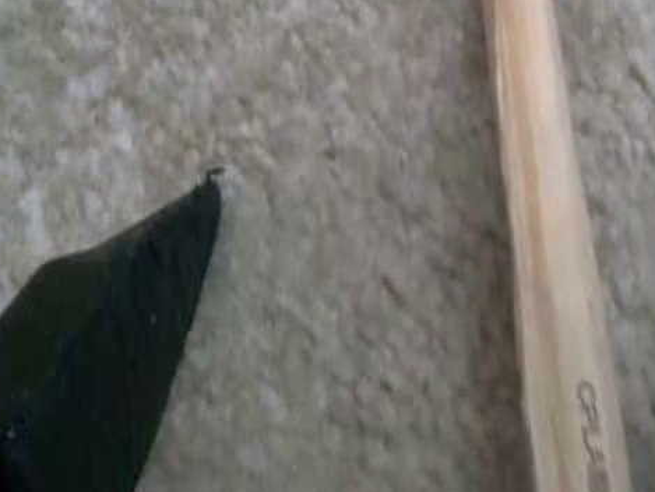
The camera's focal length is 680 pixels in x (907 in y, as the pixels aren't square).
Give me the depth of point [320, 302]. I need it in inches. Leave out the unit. 5
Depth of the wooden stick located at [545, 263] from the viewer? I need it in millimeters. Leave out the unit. 104
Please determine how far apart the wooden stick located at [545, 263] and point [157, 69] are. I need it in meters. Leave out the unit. 0.08
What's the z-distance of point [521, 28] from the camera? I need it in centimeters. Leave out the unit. 12
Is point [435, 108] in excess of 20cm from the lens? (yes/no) no
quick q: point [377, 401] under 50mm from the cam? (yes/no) no
